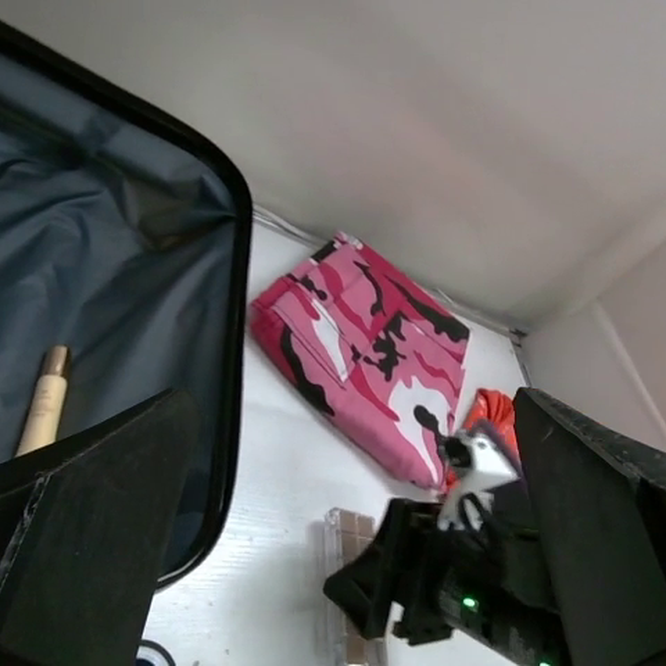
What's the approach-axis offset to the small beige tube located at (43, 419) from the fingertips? 113 mm
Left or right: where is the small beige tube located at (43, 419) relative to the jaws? left
